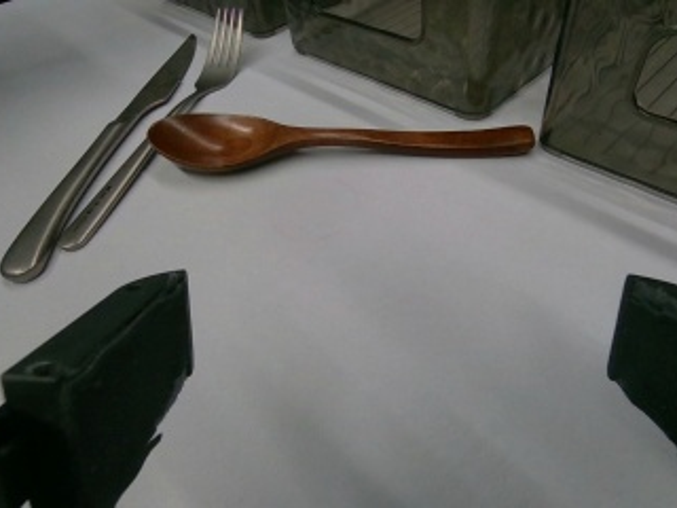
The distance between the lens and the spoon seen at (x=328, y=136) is 22 cm.
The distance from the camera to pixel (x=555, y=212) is 18 cm.
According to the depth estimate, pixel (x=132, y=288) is 8 cm from the camera.
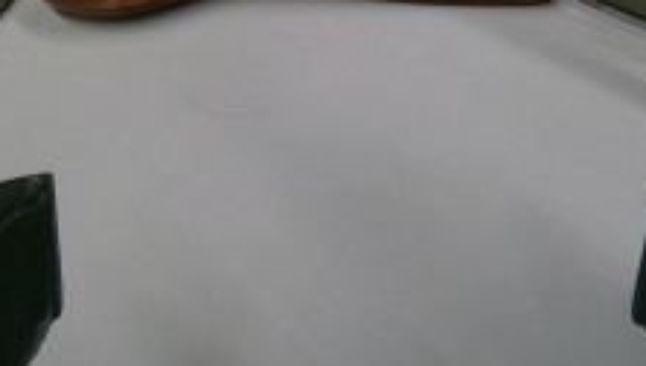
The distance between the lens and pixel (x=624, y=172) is 16 cm.
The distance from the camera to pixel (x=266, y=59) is 19 cm.
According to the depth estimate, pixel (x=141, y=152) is 17 cm from the camera.
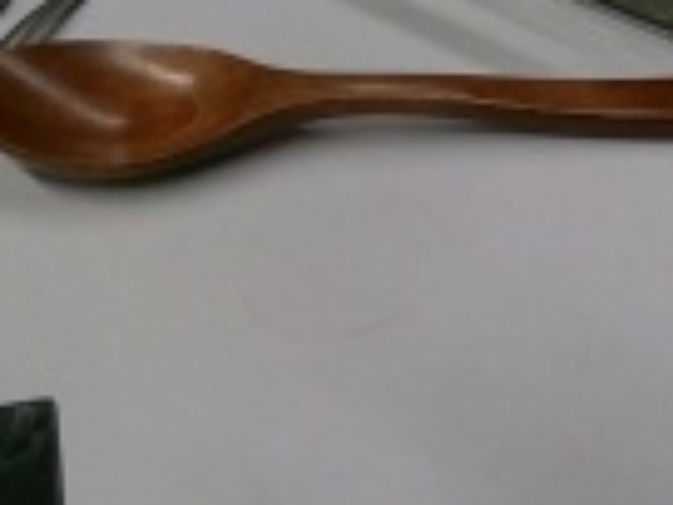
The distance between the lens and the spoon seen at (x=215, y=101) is 23 cm.
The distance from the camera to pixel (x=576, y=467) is 16 cm.
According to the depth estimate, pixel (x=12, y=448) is 8 cm from the camera.
